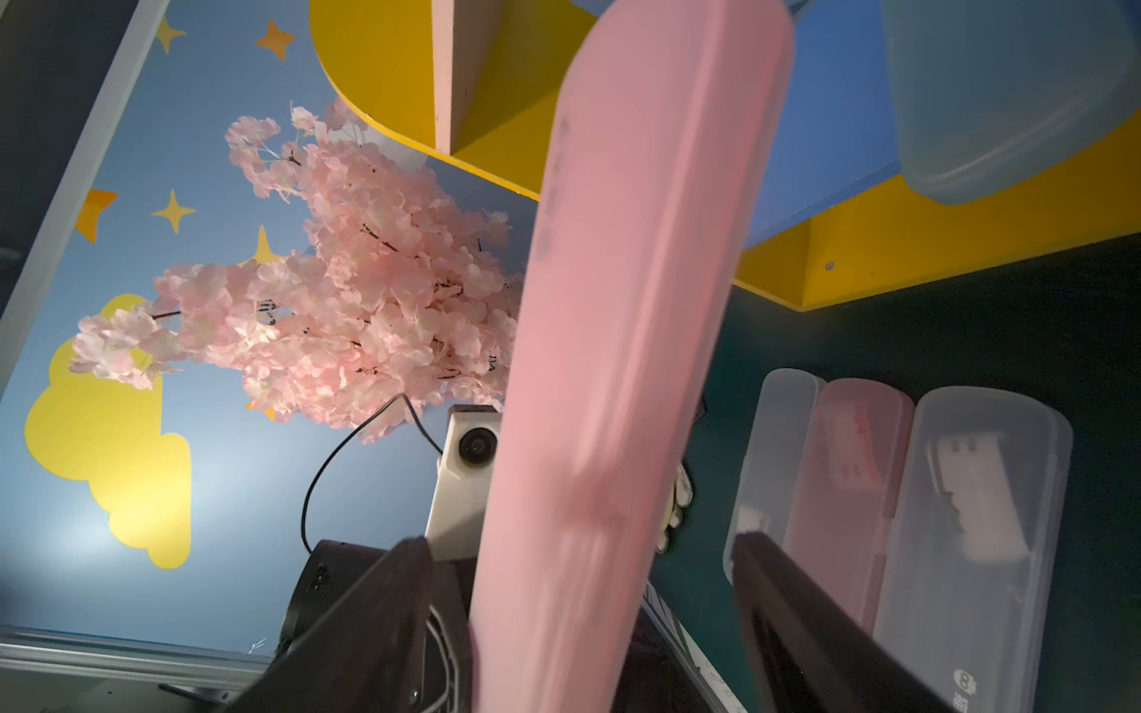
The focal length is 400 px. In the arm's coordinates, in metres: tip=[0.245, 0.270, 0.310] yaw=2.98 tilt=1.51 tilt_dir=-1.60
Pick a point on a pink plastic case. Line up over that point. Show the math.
Pink plastic case: pixel (850, 479)
Going straight down, the gripper lands at: (574, 563)
Gap right in the image ≈ -0.078 m (measured in the arm's xy plane; from this camera angle, the point appears right of the landing spot)
Gap up in the image ≈ 0.163 m
Image right, in the arm's axes = (cos(yaw), sin(yaw)) = (cos(2.98), sin(2.98)) = (-0.987, 0.161)
Image up, in the arm's axes = (-sin(yaw), cos(yaw)) = (-0.161, -0.987)
Move = gap right · image right + gap up · image up = -0.078 · (-0.987, 0.161) + 0.163 · (-0.161, -0.987) = (0.051, -0.173) m
Goal = tip + move = (0.245, 0.270) + (0.051, -0.173) = (0.296, 0.097) m
Length of the move = √(0.051² + (-0.173)²) = 0.180 m
Lined up before moving (within 0.02 m)? 0.180 ≥ 0.02, so no
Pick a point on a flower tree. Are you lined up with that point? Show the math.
Flower tree: pixel (358, 322)
Going straight down, the gripper lands at: (574, 563)
Gap right in the image ≈ -0.200 m
Gap up in the image ≈ 0.288 m
Image right, in the arm's axes = (cos(yaw), sin(yaw)) = (cos(2.98), sin(2.98)) = (-0.987, 0.161)
Image up, in the arm's axes = (-sin(yaw), cos(yaw)) = (-0.161, -0.987)
Move = gap right · image right + gap up · image up = -0.200 · (-0.987, 0.161) + 0.288 · (-0.161, -0.987) = (0.151, -0.316) m
Goal = tip + move = (0.245, 0.270) + (0.151, -0.316) = (0.396, -0.046) m
Length of the move = √(0.151² + (-0.316)²) = 0.350 m
Lined up (within 0.02 m)? 0.350 ≥ 0.02, so no
